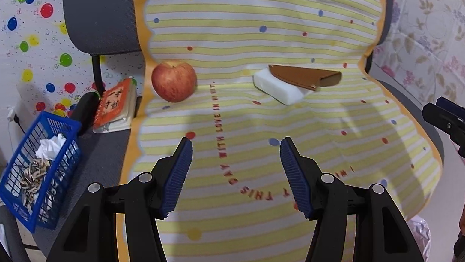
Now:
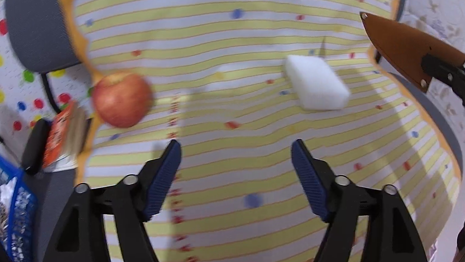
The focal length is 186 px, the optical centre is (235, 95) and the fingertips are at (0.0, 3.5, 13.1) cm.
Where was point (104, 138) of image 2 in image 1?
[156, 108]
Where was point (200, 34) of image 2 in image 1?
[236, 40]
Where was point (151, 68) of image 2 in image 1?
[198, 60]
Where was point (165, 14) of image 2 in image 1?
[215, 23]
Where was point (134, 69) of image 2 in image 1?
[185, 60]
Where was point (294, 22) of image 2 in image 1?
[300, 37]
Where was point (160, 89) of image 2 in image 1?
[202, 77]
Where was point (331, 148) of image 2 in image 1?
[331, 131]
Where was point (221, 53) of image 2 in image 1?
[249, 55]
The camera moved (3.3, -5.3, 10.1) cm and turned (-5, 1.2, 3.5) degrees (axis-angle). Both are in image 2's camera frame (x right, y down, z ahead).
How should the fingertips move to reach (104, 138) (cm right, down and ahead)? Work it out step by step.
Same point in image 1: (156, 108)
Lens distortion: too large to triangulate
Depth by eye ≈ 20.1 cm
Right of the camera ≈ -17.7 cm
Down from the camera ≈ 5.8 cm
From the fingertips = (right, down, depth) - fingertips = (-17.7, 5.8, 20.1) - (0.0, 3.5, 13.1) = (-17.7, 2.3, 7.0) cm
Between the fingers? no
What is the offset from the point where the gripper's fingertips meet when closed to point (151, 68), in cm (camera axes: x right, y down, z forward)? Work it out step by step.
Same point in image 1: (198, 60)
Lens distortion: too large to triangulate
Depth by eye ≈ 23.1 cm
Right of the camera ≈ -11.4 cm
Down from the camera ≈ -3.7 cm
From the fingertips = (right, down, depth) - fingertips = (-11.4, -3.7, 23.1) - (0.0, 3.5, 13.1) = (-11.4, -7.2, 10.0) cm
Between the fingers? no
